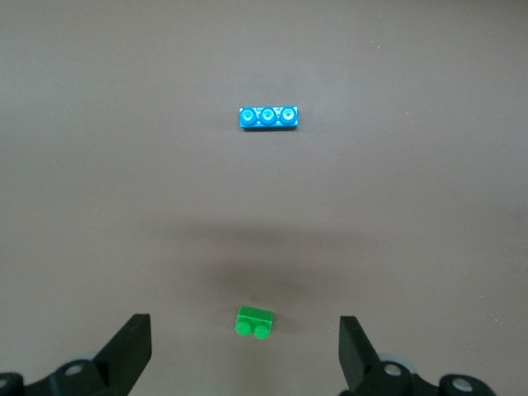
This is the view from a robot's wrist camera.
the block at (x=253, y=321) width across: 6.2 cm
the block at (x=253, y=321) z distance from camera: 56.6 cm
